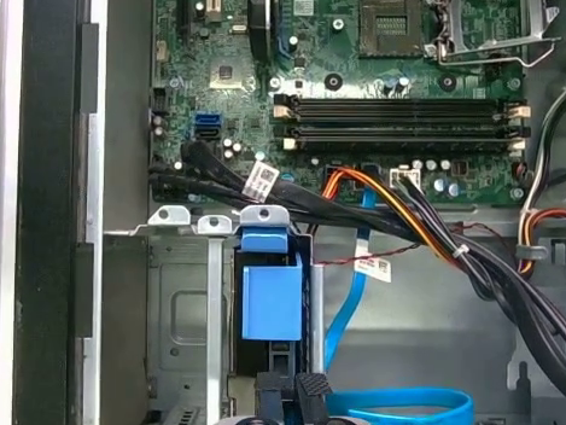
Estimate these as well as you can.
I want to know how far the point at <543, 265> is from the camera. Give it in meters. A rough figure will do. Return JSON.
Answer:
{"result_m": 0.28}
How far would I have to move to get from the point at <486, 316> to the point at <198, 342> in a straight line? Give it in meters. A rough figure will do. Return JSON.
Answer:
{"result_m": 0.20}
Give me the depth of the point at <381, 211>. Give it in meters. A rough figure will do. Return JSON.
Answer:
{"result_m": 0.27}
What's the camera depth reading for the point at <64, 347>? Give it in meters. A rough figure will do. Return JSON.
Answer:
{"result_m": 0.15}
